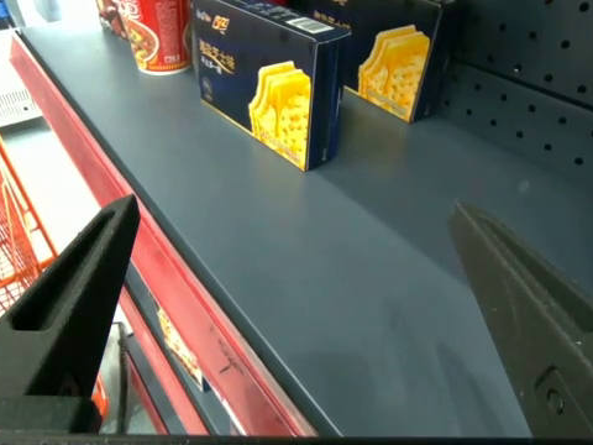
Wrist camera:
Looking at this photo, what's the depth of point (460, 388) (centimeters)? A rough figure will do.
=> 21
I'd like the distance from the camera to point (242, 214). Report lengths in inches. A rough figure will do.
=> 12
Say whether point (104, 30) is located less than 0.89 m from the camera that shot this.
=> yes
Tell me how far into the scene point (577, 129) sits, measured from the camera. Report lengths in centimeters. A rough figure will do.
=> 32
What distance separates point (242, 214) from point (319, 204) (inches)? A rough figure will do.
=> 2
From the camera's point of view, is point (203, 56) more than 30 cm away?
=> yes
